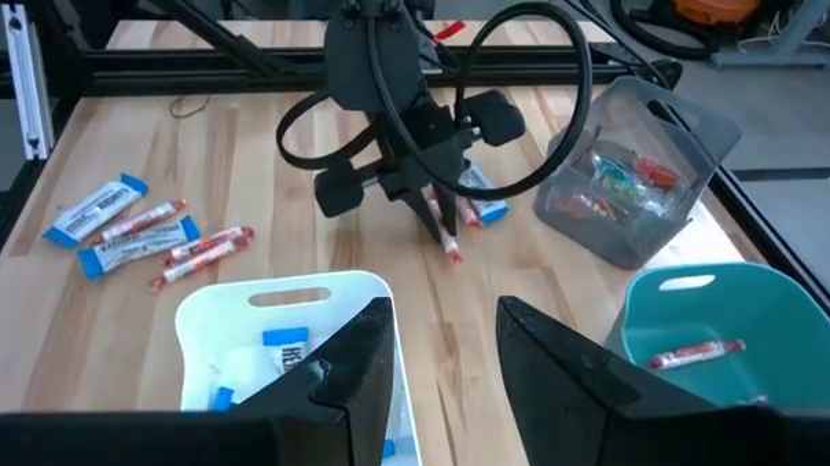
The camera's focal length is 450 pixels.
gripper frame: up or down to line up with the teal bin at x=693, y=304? Move down.
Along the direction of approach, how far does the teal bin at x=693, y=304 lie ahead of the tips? 9.1 inches from the fingertips.
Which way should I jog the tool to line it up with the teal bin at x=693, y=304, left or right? Easy: right.
